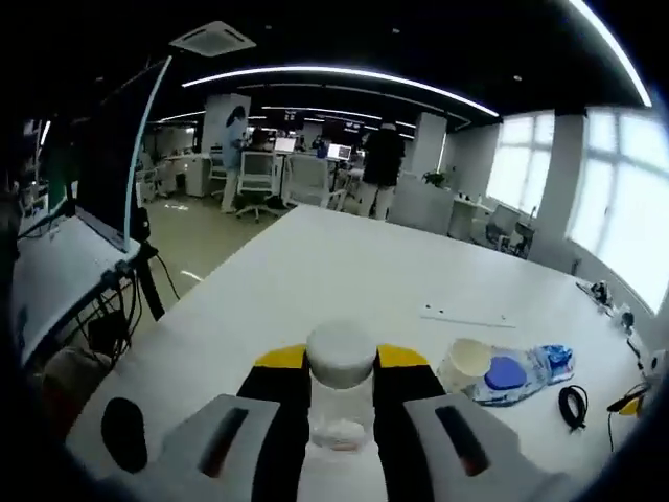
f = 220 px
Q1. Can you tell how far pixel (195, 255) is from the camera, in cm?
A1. Somewhere near 178.5cm.

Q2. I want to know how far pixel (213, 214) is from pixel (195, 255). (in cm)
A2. 120.8cm

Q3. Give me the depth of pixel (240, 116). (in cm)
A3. 245.0cm, roughly.

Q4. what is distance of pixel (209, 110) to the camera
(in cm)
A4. 388.6cm, roughly.

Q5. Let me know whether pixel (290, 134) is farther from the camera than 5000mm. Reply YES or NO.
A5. NO

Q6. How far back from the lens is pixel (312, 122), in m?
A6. It's about 4.658m away.

